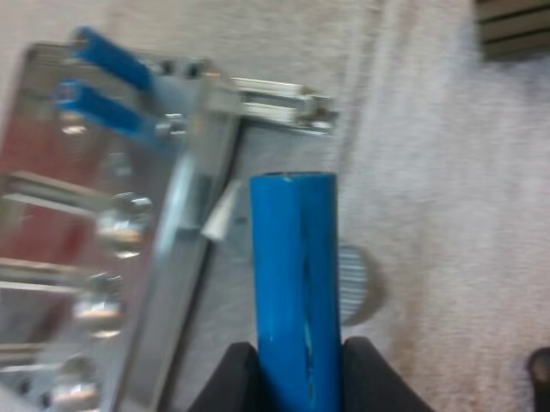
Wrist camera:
Query: Need the farther of the blue cylinder at (296, 293) and the surface at (168, 80) from the camera.
Result: surface at (168, 80)
Query: What distance separates the surface at (443, 148) from the camera? In inches, please. Leave out the unit.
Result: 11.4
Query: Which is farther away in this picture, the surface at (531, 180) or the surface at (108, 210)?
Result: surface at (108, 210)
Query: Is the surface at (413, 236) nearer the camera than the surface at (160, 45) is?
Result: yep
Query: Report the point-to-point distance between the surface at (108, 210) and the surface at (443, 148). In inches, please. Leave out the unit.
Result: 8.0
